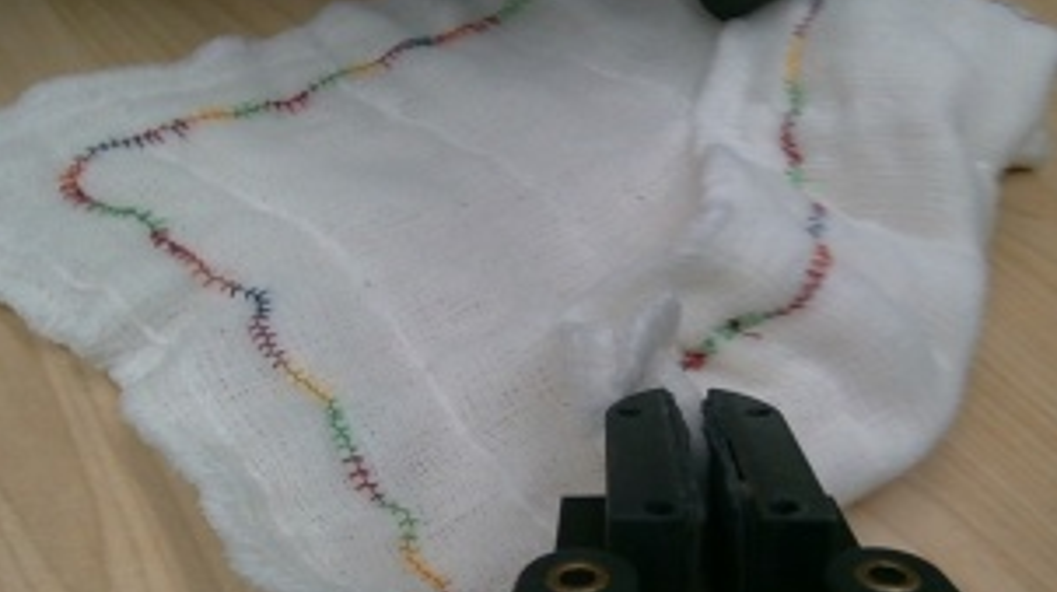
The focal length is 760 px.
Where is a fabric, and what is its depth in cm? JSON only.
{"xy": [488, 204], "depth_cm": 18.0}
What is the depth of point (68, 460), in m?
0.143
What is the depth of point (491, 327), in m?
0.161
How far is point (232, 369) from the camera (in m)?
0.145
